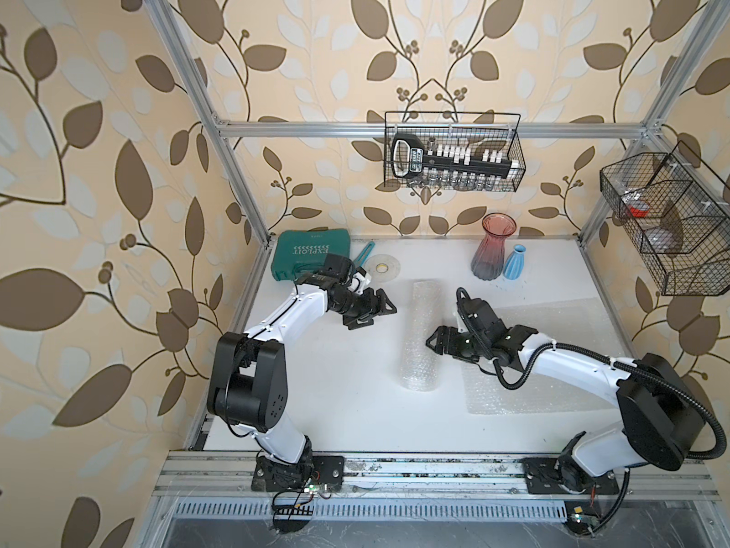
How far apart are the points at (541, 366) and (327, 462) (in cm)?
53.3
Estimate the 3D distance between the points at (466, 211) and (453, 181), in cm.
29.2
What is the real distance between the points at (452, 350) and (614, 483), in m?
0.46
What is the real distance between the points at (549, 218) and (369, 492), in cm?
101.1
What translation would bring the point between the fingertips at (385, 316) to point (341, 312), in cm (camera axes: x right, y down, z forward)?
-9.3, -2.5, -11.0
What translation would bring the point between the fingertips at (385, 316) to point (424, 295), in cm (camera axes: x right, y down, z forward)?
10.7, -5.0, 8.9
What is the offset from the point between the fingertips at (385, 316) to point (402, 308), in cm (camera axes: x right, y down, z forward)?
4.5, -0.6, 15.2
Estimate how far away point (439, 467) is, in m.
0.77
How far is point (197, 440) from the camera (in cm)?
82.4
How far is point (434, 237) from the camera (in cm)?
126.3
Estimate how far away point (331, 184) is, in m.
1.09
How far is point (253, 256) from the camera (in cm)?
123.6
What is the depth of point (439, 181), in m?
0.90
